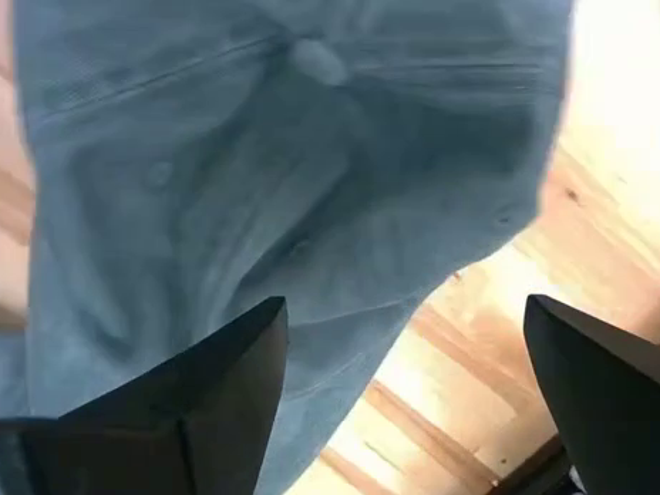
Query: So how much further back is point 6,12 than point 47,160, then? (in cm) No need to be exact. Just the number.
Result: 7
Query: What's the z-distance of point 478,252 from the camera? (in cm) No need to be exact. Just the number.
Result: 13
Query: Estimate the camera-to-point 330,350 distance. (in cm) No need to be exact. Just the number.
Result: 17
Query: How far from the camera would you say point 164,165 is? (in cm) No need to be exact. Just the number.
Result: 15
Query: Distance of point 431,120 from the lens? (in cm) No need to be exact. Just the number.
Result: 12
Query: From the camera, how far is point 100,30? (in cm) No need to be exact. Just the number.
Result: 12
